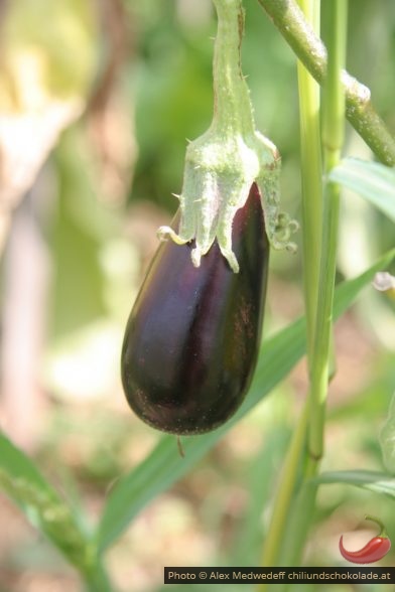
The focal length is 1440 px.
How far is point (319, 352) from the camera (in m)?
0.58
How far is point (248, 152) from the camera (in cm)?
57.0
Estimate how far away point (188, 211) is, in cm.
57.2
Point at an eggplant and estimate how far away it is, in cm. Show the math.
Pixel: (198, 330)
Edge pixels: (159, 429), (254, 183)
Span in pixels = √((254 - 159)² + (429 - 183)²) = 264 px
Physical span ≈ 10.5 cm
Distance = focal length × physical span / span in pixels = 1440 × 10.5 / 264 = 57.3 cm
